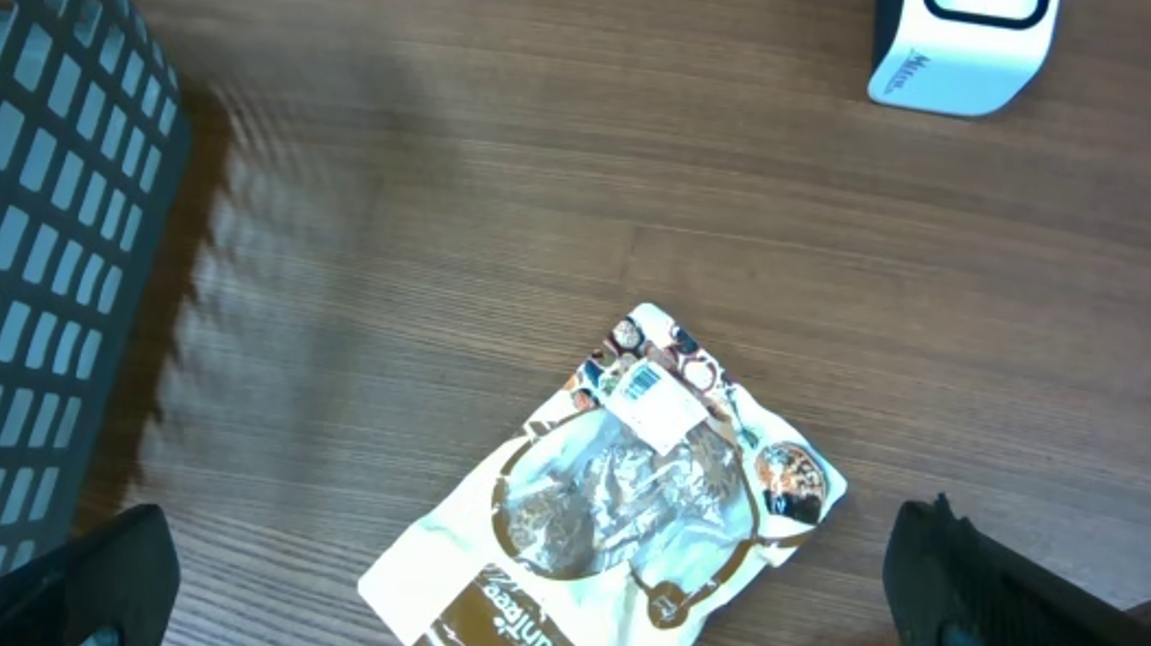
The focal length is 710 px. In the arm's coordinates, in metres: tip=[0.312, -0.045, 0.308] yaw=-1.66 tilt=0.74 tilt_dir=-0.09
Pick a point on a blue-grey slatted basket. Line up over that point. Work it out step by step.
Blue-grey slatted basket: at (12, 129)
Where the gripper would land: (530, 507)
Offset right in the picture ≈ -0.211 m
Offset up in the picture ≈ 0.146 m
Picture right, in the arm's axes = (cos(yaw), sin(yaw)) = (cos(-1.66), sin(-1.66)) = (-0.089, -0.996)
Picture up, in the arm's axes = (-sin(yaw), cos(yaw)) = (0.996, -0.089)
Move = offset right × picture right + offset up × picture up = -0.211 × (-0.089, -0.996) + 0.146 × (0.996, -0.089) = (0.164, 0.197) m
Target = tip + move = (0.312, -0.045) + (0.164, 0.197) = (0.476, 0.152) m
Distance to move = √(0.164² + 0.197²) = 0.256 m
Lined up before the move (within 0.02 m)? 0.256 ≥ 0.02, so no
